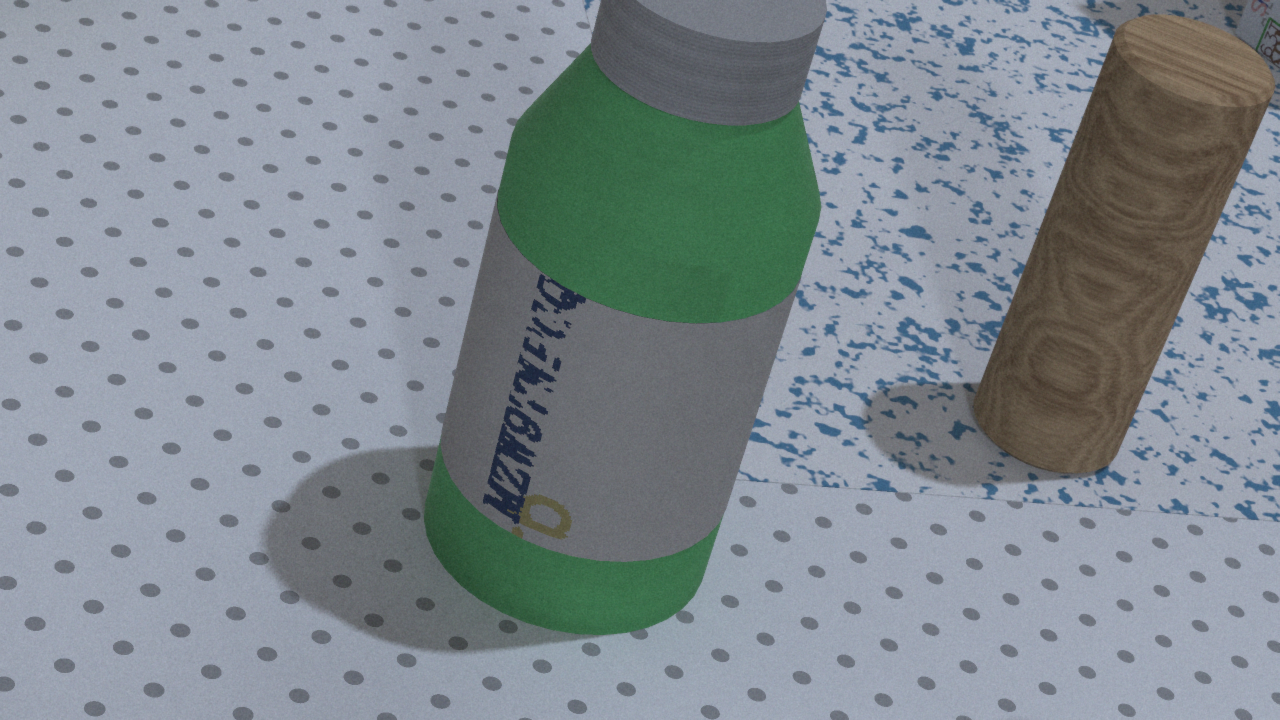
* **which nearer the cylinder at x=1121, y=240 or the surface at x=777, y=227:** the surface at x=777, y=227
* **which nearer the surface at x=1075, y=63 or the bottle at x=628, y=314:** the bottle at x=628, y=314
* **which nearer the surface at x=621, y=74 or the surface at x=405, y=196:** the surface at x=621, y=74
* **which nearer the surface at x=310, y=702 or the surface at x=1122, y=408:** the surface at x=310, y=702
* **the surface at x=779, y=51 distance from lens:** 34.3 cm
